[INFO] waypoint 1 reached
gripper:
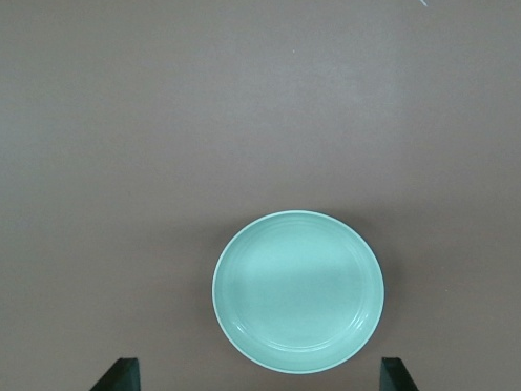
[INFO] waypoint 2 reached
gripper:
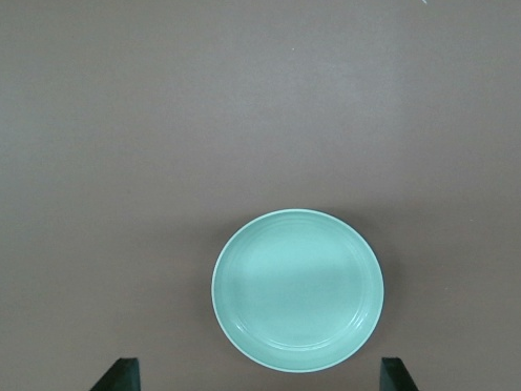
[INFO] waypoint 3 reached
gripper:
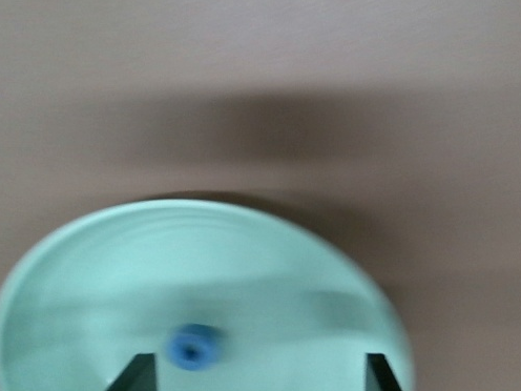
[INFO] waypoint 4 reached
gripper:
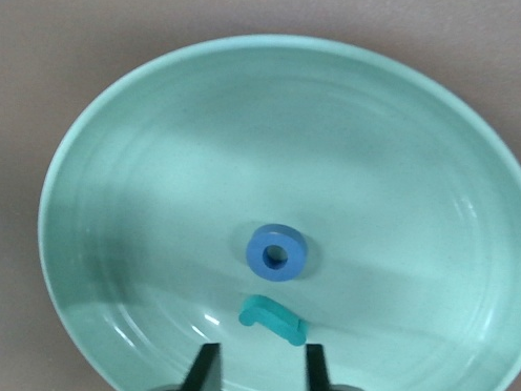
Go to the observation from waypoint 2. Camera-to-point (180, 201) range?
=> 0.490 m
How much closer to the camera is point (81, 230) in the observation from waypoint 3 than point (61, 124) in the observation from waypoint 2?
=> 0.322 m
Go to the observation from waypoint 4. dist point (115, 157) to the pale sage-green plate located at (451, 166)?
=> 0.123 m
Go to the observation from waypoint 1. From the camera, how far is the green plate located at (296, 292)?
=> 0.483 m
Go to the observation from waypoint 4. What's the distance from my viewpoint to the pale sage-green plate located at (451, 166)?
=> 0.139 m
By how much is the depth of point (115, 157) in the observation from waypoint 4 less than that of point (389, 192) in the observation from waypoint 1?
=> 0.306 m
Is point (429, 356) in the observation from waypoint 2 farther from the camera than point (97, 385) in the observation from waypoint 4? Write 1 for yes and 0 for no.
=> 1
